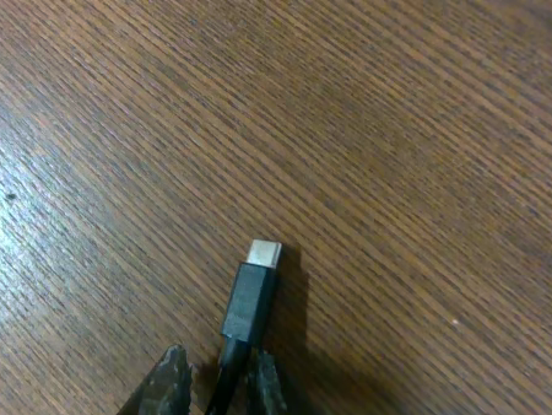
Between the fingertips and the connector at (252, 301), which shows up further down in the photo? the fingertips
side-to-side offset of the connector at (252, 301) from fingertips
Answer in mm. right: 7
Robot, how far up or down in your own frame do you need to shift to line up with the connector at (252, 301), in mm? up: 15
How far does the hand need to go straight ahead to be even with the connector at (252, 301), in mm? 6
